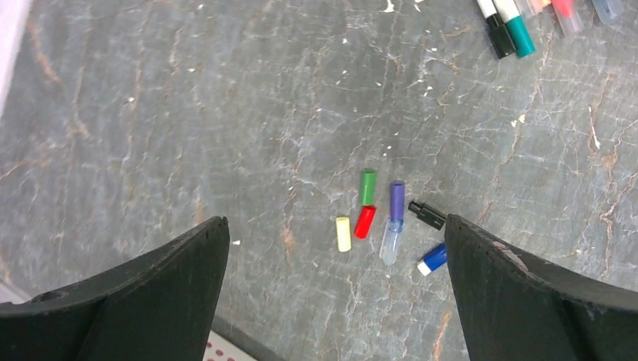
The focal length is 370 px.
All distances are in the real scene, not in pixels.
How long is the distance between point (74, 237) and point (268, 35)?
33.4cm

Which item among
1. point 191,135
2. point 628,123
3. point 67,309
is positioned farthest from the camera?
point 191,135

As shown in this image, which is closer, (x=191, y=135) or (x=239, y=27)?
(x=239, y=27)

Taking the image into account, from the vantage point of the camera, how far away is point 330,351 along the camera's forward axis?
0.380 meters

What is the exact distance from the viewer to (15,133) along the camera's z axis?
1.471ft

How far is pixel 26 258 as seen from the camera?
0.481m

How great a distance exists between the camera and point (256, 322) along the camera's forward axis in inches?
15.72

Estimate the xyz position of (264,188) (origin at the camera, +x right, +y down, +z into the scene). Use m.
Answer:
(-0.053, 0.008, 0.368)

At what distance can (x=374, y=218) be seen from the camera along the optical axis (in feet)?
1.119

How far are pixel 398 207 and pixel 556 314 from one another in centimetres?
25.6

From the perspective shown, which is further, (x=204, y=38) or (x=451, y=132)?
(x=204, y=38)

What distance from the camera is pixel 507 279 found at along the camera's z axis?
0.294ft

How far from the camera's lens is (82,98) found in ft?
1.352

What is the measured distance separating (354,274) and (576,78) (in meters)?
0.252

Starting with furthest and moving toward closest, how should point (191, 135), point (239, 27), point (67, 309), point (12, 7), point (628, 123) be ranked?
point (12, 7) > point (191, 135) > point (239, 27) > point (628, 123) > point (67, 309)

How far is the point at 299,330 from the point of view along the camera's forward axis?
1.267 ft

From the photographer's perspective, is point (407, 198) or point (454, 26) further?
point (407, 198)

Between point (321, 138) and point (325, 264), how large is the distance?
0.406 ft

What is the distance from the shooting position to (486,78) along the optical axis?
0.292 meters

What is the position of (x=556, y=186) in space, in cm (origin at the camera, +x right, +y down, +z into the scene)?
(19.5, 0.5, 29.1)

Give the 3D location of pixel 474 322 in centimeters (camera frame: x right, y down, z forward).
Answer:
(4.9, 4.4, 11.3)

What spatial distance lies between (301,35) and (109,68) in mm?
213

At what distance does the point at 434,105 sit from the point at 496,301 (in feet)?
0.781
